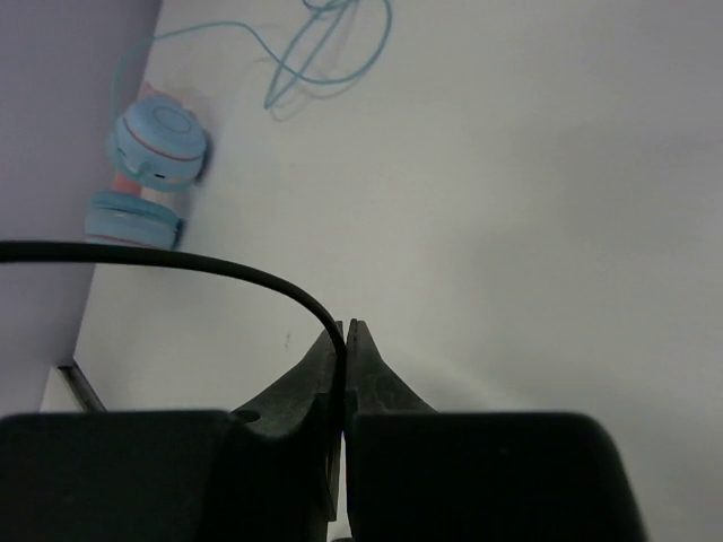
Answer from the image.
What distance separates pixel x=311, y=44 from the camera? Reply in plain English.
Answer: Pixel x=311, y=44 appears at a camera distance of 0.33 meters.
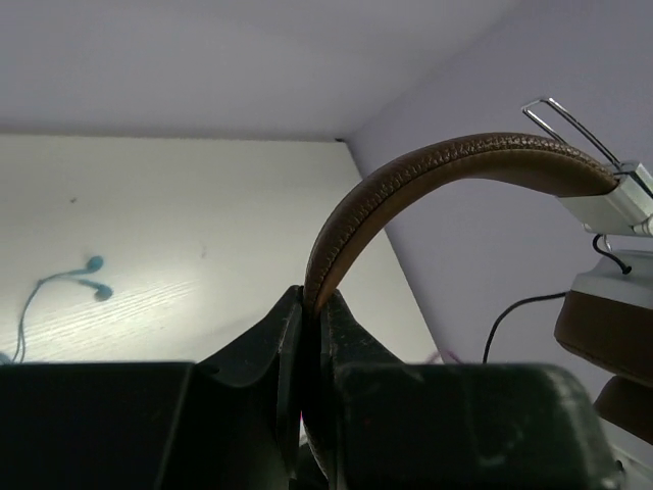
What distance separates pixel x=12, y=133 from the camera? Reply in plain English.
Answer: Pixel x=12, y=133 appears at a camera distance of 0.46 meters.
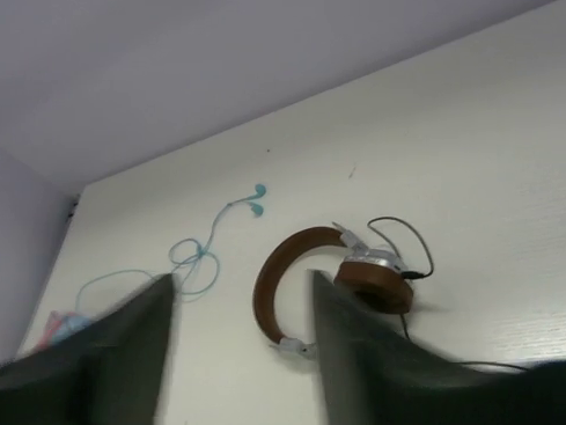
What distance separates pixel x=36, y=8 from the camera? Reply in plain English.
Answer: Pixel x=36, y=8 appears at a camera distance of 0.66 meters.
